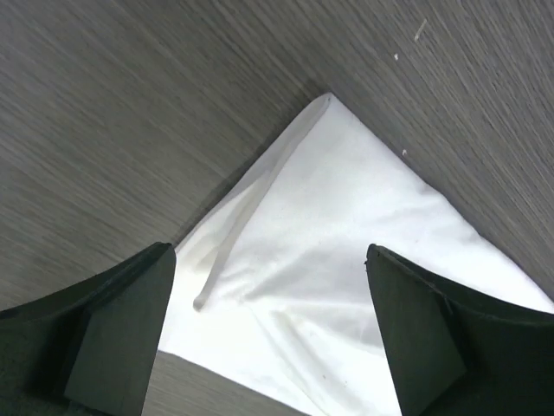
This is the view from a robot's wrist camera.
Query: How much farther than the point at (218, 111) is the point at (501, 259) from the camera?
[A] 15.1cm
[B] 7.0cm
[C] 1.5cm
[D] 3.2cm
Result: [B] 7.0cm
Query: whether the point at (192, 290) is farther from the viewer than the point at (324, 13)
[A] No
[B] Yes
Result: [B] Yes
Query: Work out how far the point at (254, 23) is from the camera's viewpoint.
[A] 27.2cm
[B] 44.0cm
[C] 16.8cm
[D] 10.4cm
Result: [C] 16.8cm
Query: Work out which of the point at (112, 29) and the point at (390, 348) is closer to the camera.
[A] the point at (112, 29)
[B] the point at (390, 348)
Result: [B] the point at (390, 348)
